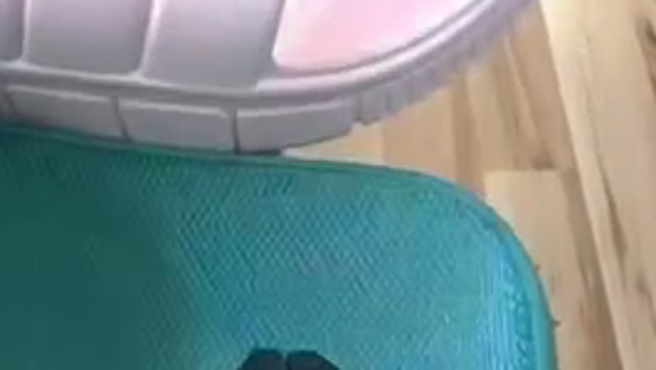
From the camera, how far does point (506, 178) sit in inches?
14.70

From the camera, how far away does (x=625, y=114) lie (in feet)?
1.30

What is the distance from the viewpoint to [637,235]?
14.27 inches

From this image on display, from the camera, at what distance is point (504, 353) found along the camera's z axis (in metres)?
0.14

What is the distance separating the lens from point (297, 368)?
9.8cm

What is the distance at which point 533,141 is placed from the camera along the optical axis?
386mm

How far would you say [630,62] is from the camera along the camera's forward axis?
1.365 feet

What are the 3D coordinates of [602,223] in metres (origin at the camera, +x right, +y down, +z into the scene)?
(0.118, 0.018, 0.364)

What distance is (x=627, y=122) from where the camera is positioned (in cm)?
39.6

